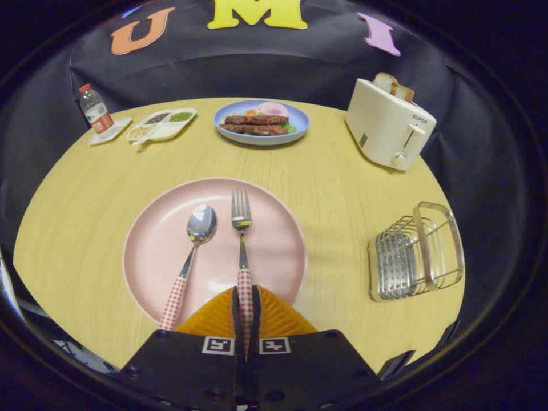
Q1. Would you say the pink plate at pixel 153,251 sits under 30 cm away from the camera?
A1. yes

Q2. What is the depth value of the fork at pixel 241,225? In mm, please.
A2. 197 mm

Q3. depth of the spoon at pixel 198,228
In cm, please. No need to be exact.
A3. 19 cm

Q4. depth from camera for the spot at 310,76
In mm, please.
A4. 478 mm

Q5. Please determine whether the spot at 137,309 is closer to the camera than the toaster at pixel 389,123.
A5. yes

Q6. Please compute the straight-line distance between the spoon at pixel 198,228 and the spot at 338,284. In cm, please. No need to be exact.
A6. 17 cm

